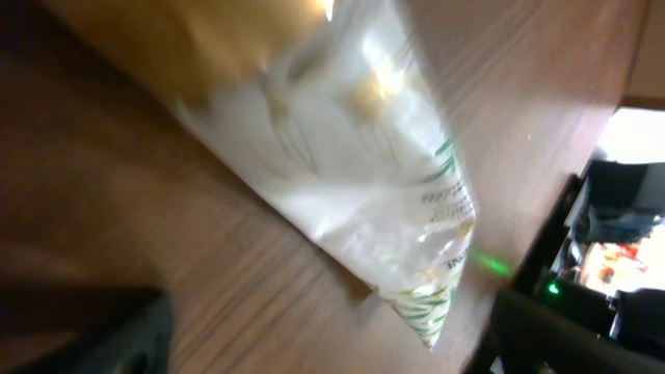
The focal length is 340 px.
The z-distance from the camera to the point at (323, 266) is 5.4 inches.
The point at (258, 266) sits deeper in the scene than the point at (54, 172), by 1.8 inches.
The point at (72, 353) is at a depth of 2.5 inches.
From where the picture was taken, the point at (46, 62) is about 2.5 inches away.
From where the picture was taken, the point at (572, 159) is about 18.3 inches away.
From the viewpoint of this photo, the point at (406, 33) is 5.1 inches away.
